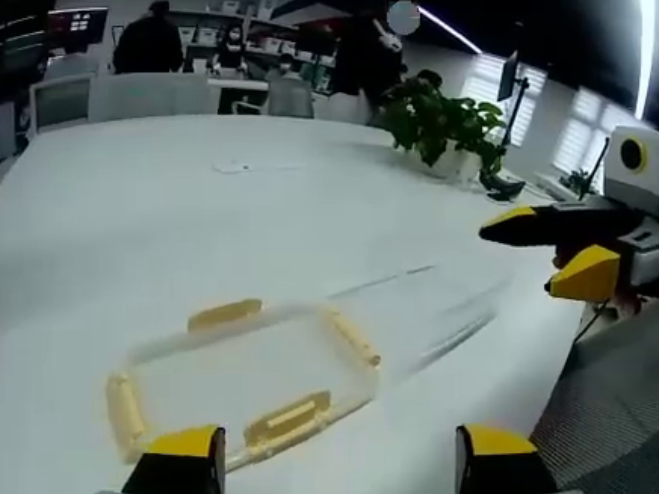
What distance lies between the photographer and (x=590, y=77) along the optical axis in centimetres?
335.3

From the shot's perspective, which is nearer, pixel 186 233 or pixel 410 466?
pixel 410 466

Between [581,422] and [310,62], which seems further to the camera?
[310,62]

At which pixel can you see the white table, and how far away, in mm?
[182, 203], 417 mm

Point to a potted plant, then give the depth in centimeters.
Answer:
[446,127], 79.5 centimeters

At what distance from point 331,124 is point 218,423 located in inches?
51.19

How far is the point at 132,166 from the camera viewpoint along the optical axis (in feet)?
1.648

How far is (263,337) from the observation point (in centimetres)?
24.7

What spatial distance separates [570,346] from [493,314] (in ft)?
0.451

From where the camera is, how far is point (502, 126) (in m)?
0.805

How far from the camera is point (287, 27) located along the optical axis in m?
4.764

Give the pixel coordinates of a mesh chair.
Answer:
(620, 414)

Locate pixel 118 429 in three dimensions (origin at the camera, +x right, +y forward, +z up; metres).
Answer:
(-0.138, 0.145, -0.110)

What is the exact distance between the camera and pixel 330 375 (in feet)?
0.752

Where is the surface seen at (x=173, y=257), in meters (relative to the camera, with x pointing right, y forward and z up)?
(-0.165, 0.310, -0.008)

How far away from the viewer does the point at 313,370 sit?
229mm

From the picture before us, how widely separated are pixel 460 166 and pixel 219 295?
2.625 ft

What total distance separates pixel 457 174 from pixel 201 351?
85.5cm

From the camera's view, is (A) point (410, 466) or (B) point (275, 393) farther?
(B) point (275, 393)

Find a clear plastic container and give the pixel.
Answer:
(242, 376)

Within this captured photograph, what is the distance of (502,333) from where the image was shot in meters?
0.323
